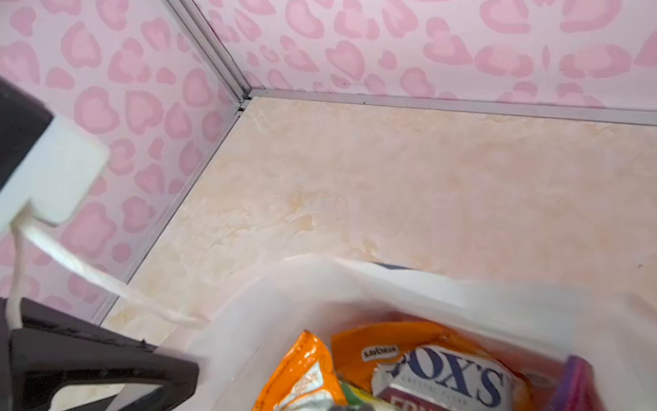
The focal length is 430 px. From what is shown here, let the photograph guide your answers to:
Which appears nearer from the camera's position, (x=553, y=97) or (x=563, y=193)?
(x=563, y=193)

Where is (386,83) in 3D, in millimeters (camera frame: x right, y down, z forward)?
(98, -189, 690)

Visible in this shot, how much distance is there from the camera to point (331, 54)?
0.700m

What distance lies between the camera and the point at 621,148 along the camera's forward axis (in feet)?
1.548

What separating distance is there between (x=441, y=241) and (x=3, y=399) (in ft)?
1.457

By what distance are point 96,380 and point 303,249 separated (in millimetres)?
427

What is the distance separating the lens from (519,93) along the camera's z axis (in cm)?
57.6

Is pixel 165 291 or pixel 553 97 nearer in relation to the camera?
pixel 553 97

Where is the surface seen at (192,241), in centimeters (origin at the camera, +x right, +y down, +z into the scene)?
(-21.7, 5.3, 69.5)

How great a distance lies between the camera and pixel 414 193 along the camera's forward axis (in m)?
0.561

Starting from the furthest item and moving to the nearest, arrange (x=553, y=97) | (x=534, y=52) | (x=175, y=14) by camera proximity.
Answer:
(x=175, y=14), (x=553, y=97), (x=534, y=52)

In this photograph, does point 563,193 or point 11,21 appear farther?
point 11,21

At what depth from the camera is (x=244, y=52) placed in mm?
814

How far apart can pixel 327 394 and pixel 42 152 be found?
0.147 metres

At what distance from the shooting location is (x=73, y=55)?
2.178 feet

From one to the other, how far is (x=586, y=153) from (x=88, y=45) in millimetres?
732

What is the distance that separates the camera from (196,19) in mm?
780

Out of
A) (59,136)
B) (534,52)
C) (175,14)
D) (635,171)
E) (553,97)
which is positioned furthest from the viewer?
(175,14)

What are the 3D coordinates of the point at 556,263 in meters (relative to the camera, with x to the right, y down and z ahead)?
(0.240, 0.057, 0.438)

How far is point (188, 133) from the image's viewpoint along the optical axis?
2.784ft

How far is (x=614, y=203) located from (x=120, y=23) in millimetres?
757

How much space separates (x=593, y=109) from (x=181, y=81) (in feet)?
2.271

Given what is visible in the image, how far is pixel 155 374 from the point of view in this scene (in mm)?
188
